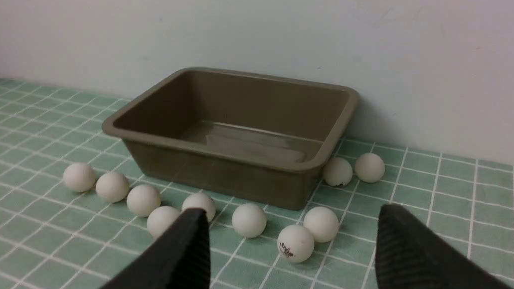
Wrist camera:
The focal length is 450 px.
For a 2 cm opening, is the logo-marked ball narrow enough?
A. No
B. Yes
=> A
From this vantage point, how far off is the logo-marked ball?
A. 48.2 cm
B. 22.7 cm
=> A
